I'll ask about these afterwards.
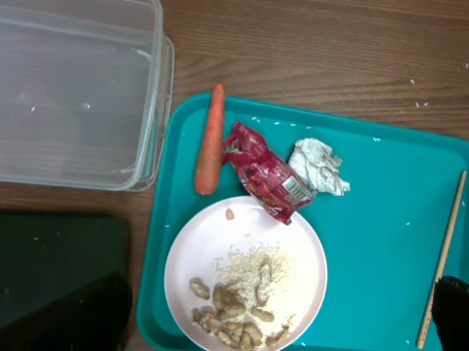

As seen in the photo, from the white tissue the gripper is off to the left.
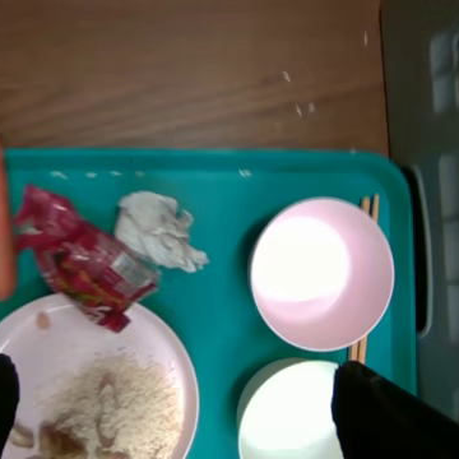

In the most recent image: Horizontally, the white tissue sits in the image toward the left.
